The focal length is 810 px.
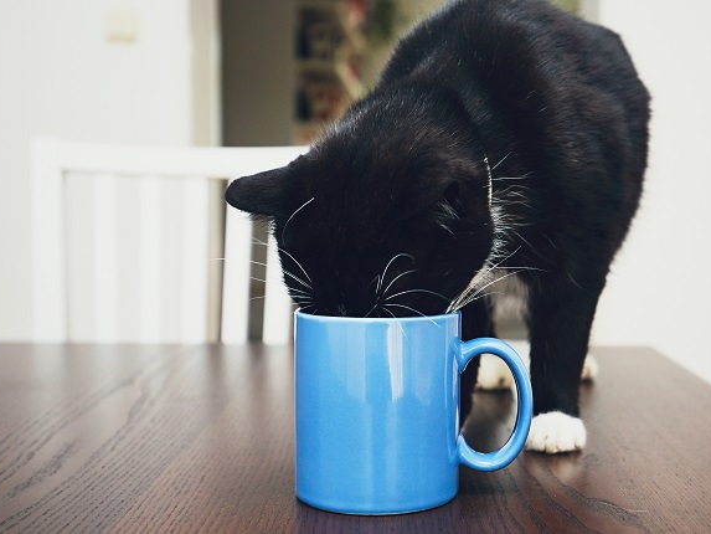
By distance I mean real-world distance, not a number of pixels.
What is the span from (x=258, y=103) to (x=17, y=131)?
197cm

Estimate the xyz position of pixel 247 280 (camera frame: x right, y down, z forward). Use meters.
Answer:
(-0.16, 0.02, 1.19)

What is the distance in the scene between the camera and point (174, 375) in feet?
2.79

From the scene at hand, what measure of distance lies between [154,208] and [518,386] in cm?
87

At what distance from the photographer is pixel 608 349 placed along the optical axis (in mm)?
1081

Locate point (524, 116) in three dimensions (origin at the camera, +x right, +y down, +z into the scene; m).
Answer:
(0.14, -0.13, 0.69)

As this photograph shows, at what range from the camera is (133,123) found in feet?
7.35

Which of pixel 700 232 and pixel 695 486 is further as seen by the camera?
pixel 700 232

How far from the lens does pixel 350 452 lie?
44 cm

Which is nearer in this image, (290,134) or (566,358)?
(566,358)

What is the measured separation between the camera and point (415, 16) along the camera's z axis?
2.86ft

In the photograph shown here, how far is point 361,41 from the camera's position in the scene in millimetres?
5543

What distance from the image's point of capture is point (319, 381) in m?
0.45

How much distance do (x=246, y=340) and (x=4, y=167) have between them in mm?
1412

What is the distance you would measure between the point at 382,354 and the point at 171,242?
1.98m

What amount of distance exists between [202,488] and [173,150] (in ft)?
2.69

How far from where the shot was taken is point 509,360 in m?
0.47

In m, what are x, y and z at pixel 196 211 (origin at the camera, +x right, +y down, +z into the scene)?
(-0.24, -0.08, 1.23)

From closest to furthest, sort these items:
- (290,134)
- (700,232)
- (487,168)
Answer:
(487,168)
(700,232)
(290,134)

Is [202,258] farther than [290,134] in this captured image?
No

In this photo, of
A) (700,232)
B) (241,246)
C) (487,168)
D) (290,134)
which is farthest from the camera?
(290,134)

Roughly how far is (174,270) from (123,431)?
1744 millimetres

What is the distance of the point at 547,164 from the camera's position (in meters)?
0.68
